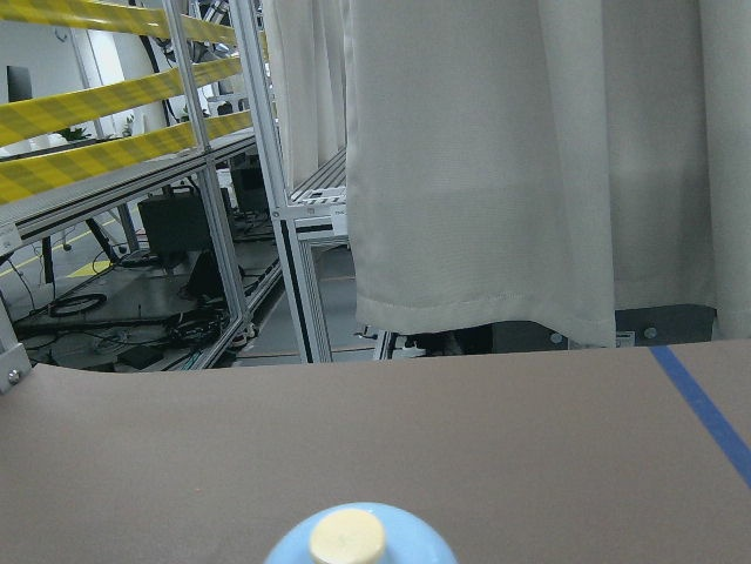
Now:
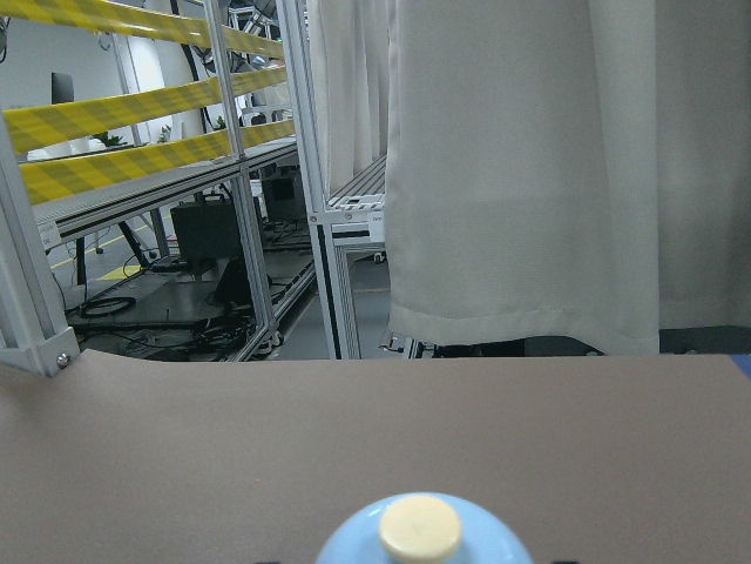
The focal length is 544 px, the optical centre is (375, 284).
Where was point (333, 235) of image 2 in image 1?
[297, 230]
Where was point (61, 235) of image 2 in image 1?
[22, 237]
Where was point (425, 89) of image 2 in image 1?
[381, 83]
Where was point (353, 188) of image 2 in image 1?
[318, 180]
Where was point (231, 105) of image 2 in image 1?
[194, 96]
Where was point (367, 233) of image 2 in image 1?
[331, 226]
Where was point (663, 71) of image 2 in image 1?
[612, 59]
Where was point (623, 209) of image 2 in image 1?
[577, 197]
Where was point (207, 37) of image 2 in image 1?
[165, 27]
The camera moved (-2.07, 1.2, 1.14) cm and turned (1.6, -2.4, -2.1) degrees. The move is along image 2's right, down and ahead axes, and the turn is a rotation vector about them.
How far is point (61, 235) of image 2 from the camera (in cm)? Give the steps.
Match in image 1: (22, 237)
Lens distortion: small
Corrected for the turn = (22, 237) rotated by (-1.6, 2.4, 2.1) degrees = (56, 241)
Shift in y = 241 − 235 = 6 px, too small to triangulate
Estimated depth ≈ 118.9 cm
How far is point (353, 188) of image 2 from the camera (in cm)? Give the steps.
Match in image 1: (318, 180)
Lens distortion: small
Corrected for the turn = (318, 180) rotated by (-1.6, 2.4, 2.1) degrees = (345, 194)
Shift in x = 345 − 353 = -8 px, too small to triangulate
Estimated depth ≈ 110.8 cm
